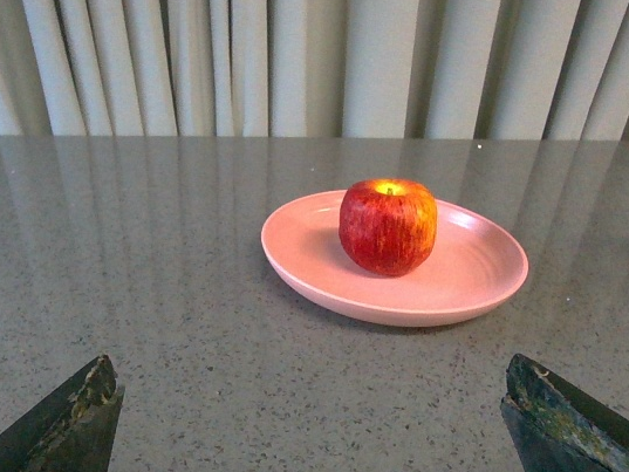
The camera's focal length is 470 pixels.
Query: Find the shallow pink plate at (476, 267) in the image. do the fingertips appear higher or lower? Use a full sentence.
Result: In the image, the fingertips appear lower than the shallow pink plate at (476, 267).
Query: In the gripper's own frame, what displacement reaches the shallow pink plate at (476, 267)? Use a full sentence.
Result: The fingertips will meet the shallow pink plate at (476, 267) after a gripper-frame move of 6.1 inches to the right, 4.4 inches down and 8.9 inches forward.
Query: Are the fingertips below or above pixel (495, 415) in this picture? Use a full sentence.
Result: In the picture, the fingertips are above pixel (495, 415).
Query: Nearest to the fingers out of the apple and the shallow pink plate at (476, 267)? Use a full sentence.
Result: From the fingertips, the nearer of the apple and the shallow pink plate is the apple.
